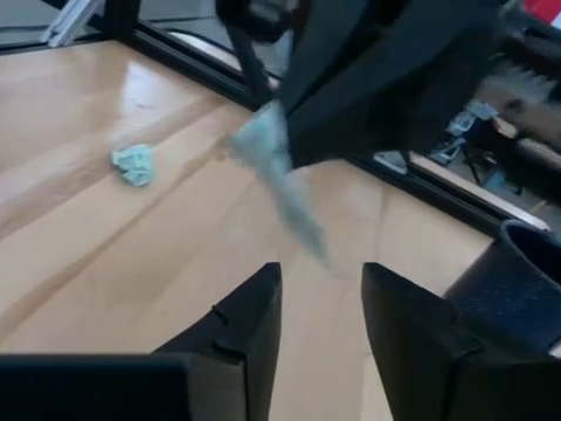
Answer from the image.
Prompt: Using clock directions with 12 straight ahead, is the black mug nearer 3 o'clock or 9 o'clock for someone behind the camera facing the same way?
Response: 3 o'clock

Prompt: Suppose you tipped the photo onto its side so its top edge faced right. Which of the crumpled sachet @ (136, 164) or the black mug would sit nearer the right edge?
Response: the crumpled sachet

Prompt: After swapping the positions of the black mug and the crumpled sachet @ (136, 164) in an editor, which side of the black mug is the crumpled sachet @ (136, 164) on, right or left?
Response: right

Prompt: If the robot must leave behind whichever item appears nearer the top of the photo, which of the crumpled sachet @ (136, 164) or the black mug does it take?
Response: the black mug

